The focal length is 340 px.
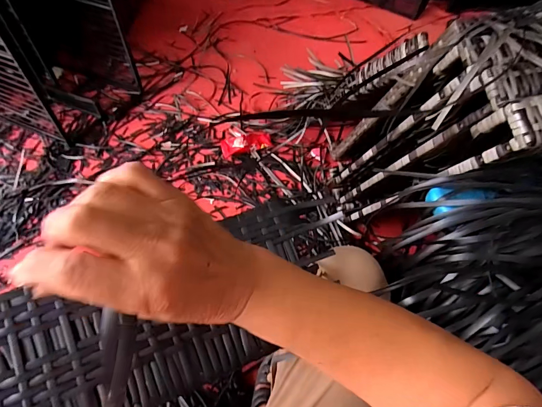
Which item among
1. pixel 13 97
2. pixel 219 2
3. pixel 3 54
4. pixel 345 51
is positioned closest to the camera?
pixel 3 54

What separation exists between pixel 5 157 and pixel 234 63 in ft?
3.35

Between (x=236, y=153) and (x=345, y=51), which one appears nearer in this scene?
(x=236, y=153)

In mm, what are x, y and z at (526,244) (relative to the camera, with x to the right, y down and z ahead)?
(347, 56, 464)

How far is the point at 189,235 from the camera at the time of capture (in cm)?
19.9

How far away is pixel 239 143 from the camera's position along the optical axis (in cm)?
124.6

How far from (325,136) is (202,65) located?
0.73 metres

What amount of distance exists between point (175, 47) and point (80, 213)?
1.79m

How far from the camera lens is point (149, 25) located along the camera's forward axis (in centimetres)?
183.5

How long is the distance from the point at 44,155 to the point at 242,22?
1274 millimetres

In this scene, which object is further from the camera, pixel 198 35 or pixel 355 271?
pixel 198 35

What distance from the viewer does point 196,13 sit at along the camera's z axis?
1954mm

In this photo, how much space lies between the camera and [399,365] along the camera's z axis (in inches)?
9.66

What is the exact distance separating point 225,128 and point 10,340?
1073 mm

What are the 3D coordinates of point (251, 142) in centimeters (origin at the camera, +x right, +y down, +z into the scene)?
(-7.1, -22.8, 126.7)

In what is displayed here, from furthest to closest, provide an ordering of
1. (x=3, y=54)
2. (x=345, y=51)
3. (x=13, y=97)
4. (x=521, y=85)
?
(x=345, y=51) > (x=13, y=97) > (x=3, y=54) > (x=521, y=85)

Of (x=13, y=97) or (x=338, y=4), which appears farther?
(x=338, y=4)

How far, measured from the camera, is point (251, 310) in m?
0.24

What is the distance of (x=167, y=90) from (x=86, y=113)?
34.3 centimetres

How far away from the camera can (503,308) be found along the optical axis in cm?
41.9

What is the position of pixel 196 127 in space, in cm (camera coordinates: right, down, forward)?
(-29.7, -30.6, 136.4)

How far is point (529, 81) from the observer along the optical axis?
1.616 ft

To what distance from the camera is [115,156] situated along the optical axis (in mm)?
1247
